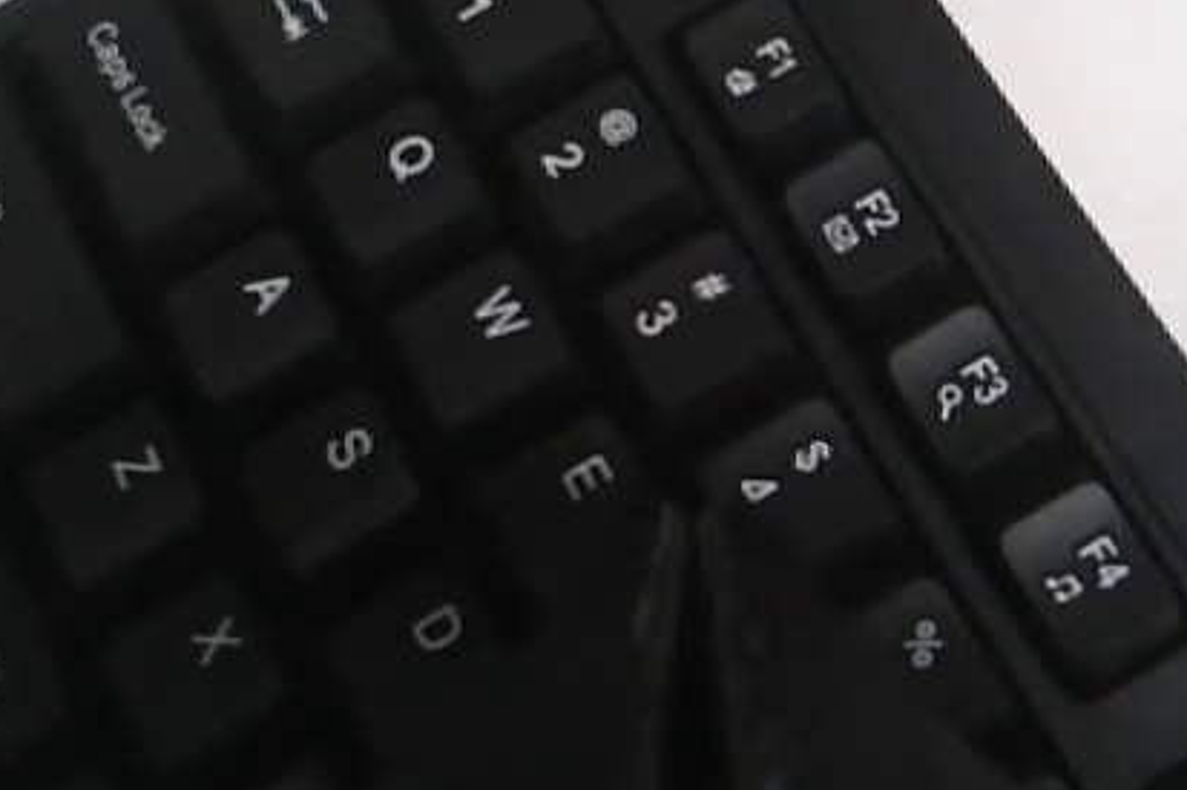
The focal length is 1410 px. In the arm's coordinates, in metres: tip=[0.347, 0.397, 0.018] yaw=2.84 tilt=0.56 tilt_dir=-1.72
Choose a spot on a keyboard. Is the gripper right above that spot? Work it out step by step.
Keyboard: pixel (521, 168)
Spot straight below the gripper: (695, 669)
Gap right in the picture ≈ -0.018 m
Gap up in the picture ≈ 0.049 m
Picture right, in the arm's axes = (cos(yaw), sin(yaw)) = (cos(2.84), sin(2.84)) = (-0.955, 0.297)
Picture up, in the arm's axes = (-sin(yaw), cos(yaw)) = (-0.297, -0.955)
Move = gap right · picture right + gap up · picture up = -0.018 · (-0.955, 0.297) + 0.049 · (-0.297, -0.955) = (0.003, -0.052) m
New position = tip + move = (0.347, 0.397) + (0.003, -0.052) = (0.350, 0.345) m
Distance to move = √(0.003² + (-0.052)²) = 0.052 m
Lined up (within 0.02 m)? 0.052 ≥ 0.02, so no
